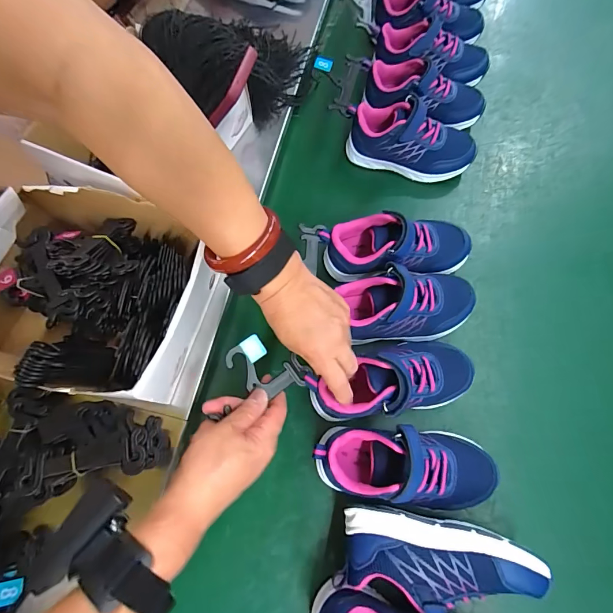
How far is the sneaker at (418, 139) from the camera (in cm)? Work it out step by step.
Opposite edges: (352, 121), (476, 154)
True span across the line of sight: about 17.3 cm
Span in pixels = sqrt((476 - 352)^2 + (154 - 121)^2) = 128 px
Focal length: about 360 px
Distance = focal length * true span / span in pixels = 360 * 17.3 / 128 = 48.7 cm
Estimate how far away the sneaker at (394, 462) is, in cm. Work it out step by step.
Opposite edges: (312, 458), (498, 474)
True span across the line of sight: about 17.8 cm
Span in pixels = sqrt((498 - 312)^2 + (474 - 458)^2) = 187 px
Distance = focal length * true span / span in pixels = 360 * 17.8 / 187 = 34.3 cm
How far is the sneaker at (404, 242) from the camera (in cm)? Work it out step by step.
Opposite edges: (323, 252), (471, 239)
True span across the line of sight: about 17.5 cm
Span in pixels = sqrt((471 - 323)^2 + (252 - 239)^2) = 149 px
Distance = focal length * true span / span in pixels = 360 * 17.5 / 149 = 42.3 cm
